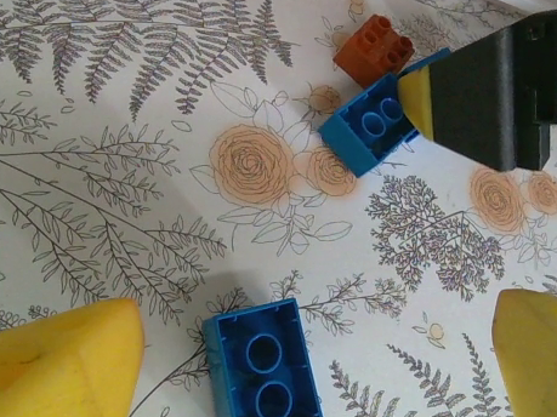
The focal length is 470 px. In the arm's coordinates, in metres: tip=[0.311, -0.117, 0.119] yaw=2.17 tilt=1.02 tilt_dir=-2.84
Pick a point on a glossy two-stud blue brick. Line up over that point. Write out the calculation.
Glossy two-stud blue brick: pixel (262, 375)
Going straight down, the gripper lands at: (214, 353)
Offset right in the image ≈ 0.017 m
Offset up in the image ≈ -0.007 m
Image right, in the arm's axes = (cos(yaw), sin(yaw)) = (cos(2.17), sin(2.17)) = (-0.564, 0.826)
Image up, in the arm's axes = (-sin(yaw), cos(yaw)) = (-0.826, -0.564)
Move = offset right × image right + offset up × image up = 0.017 × (-0.564, 0.826) + (-0.007) × (-0.826, -0.564) = (-0.004, 0.018) m
Goal = tip + move = (0.311, -0.117) + (-0.004, 0.018) = (0.307, -0.099) m
Length of the move = √((-0.004)² + 0.018²) = 0.018 m
Lined up already (within 0.02 m)? 0.018 < 0.02, so yes
